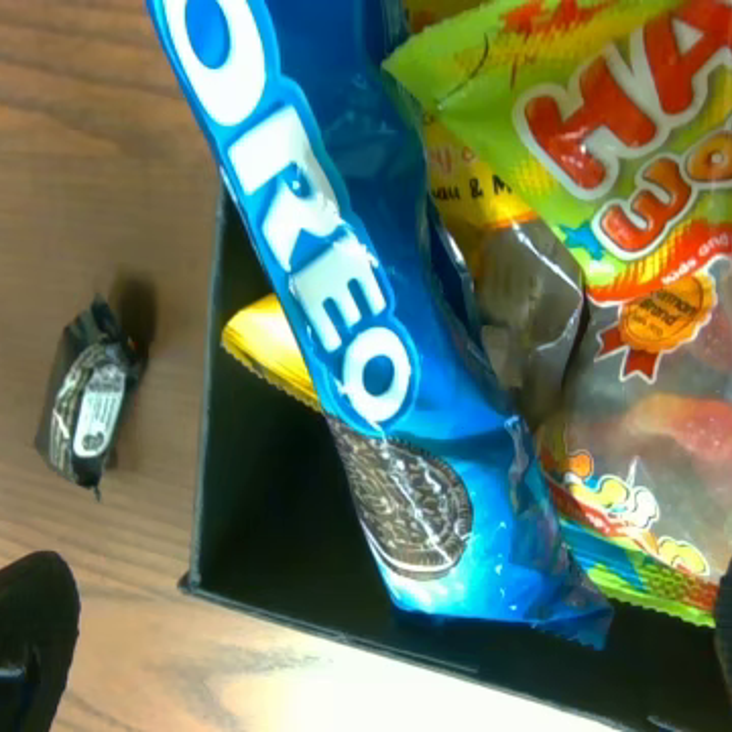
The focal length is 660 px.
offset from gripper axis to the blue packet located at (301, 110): left by 0.6 inches and up by 2.5 inches
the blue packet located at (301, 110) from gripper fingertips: 3.2 inches
